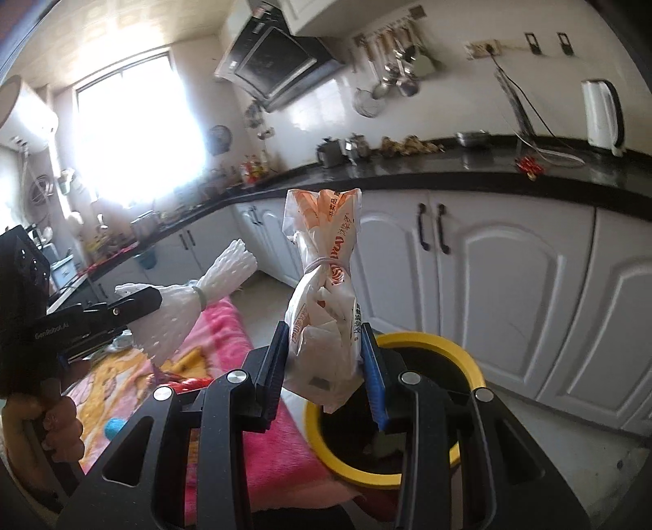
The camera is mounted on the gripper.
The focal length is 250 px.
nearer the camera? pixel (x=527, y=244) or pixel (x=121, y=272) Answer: Pixel (x=527, y=244).
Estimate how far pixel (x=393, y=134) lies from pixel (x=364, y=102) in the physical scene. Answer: Roughly 229 mm.
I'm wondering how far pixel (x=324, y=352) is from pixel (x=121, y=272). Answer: Roughly 1927 mm.
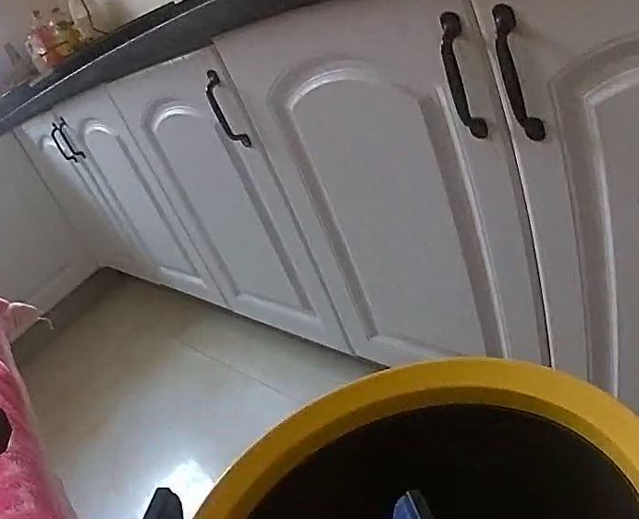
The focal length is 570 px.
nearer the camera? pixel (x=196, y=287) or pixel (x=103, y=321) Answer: Pixel (x=196, y=287).
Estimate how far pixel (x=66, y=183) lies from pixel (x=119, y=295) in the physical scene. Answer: Roughly 455 mm.
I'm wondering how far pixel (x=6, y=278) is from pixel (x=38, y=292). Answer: Roughly 124 mm.
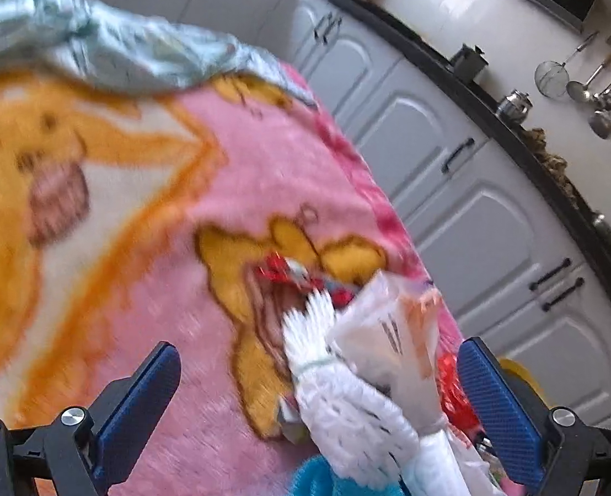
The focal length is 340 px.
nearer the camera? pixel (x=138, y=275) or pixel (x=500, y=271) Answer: Pixel (x=138, y=275).
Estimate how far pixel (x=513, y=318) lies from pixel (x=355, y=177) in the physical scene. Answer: Roughly 609 mm.
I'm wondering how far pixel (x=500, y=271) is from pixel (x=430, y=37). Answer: Roughly 1260 mm.
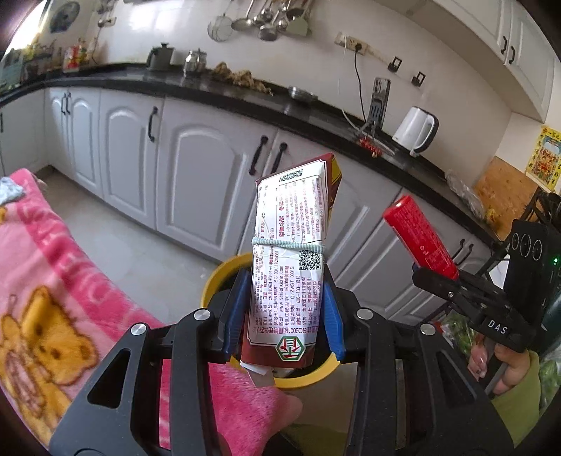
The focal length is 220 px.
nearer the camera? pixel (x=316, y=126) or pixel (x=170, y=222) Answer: Pixel (x=316, y=126).
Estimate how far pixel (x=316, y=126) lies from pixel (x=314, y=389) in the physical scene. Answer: Roughly 905 mm.
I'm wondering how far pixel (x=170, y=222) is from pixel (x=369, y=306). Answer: Roughly 940 mm.
